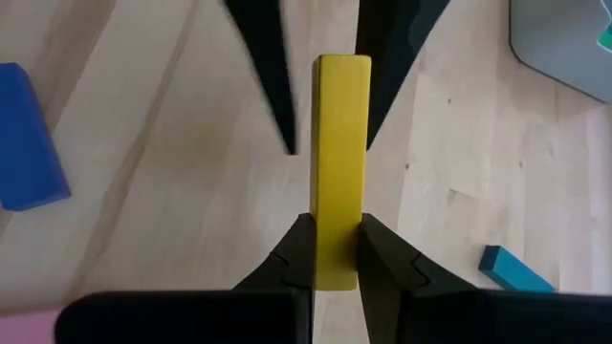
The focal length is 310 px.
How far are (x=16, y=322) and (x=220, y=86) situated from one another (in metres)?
0.17

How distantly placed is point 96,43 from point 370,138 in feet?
0.62

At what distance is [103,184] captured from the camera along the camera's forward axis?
180mm

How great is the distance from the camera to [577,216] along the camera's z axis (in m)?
0.32

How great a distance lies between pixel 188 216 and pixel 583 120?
1.429 feet

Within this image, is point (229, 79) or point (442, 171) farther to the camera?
point (442, 171)

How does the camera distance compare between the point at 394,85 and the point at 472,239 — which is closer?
the point at 394,85

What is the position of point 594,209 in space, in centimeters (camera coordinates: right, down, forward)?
(30.7, 3.9, 33.2)

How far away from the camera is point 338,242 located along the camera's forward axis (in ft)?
0.33

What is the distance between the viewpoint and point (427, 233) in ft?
0.83

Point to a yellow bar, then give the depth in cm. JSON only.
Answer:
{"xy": [342, 143], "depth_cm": 9.3}

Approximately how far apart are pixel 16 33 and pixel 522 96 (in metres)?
0.42

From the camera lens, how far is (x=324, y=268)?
10.1 cm

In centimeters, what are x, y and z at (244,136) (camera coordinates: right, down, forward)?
(-4.5, -2.6, 21.4)

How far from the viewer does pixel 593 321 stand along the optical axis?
3.6 centimetres

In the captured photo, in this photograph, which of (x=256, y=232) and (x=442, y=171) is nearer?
(x=256, y=232)

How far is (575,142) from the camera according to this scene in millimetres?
343

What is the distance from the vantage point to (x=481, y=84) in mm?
308
